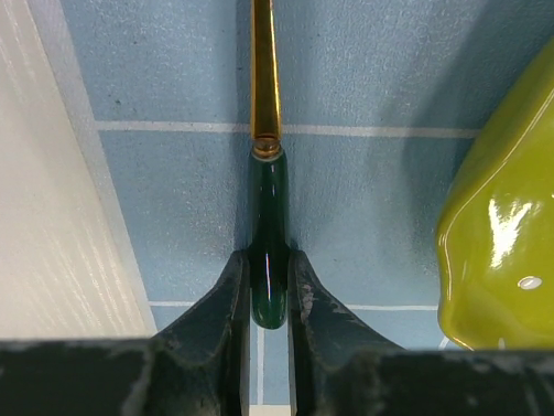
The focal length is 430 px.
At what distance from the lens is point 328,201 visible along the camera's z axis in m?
0.133

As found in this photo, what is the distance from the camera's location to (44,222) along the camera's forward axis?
139 millimetres

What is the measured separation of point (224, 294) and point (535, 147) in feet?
0.283

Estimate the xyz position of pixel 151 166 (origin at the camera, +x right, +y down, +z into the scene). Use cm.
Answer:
(-3.6, -1.2, 12.4)

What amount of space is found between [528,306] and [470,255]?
0.160 ft

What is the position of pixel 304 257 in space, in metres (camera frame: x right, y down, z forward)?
(0.009, 0.016, 0.136)

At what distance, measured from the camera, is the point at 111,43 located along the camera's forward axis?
99 mm

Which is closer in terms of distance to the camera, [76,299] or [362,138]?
[362,138]

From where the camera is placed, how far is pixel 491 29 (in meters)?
0.097

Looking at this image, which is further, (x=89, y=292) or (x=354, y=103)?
(x=89, y=292)

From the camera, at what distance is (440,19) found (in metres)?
0.095

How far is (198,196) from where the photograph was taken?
132 mm

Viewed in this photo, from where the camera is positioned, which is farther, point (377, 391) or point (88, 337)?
point (88, 337)

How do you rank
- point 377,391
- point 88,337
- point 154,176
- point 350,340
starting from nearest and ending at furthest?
point 377,391, point 350,340, point 154,176, point 88,337

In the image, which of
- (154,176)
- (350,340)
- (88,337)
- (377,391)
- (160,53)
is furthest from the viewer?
(88,337)

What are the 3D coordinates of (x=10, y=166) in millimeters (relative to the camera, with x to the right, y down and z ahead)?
(-78, -12, 124)

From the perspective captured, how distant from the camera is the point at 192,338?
7.8 cm

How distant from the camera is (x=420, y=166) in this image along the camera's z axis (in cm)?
12.3

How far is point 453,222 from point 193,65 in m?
0.074

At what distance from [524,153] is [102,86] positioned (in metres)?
0.108

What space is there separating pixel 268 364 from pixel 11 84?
15.5cm

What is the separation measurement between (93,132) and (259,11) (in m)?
0.056

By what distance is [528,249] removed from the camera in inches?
5.31
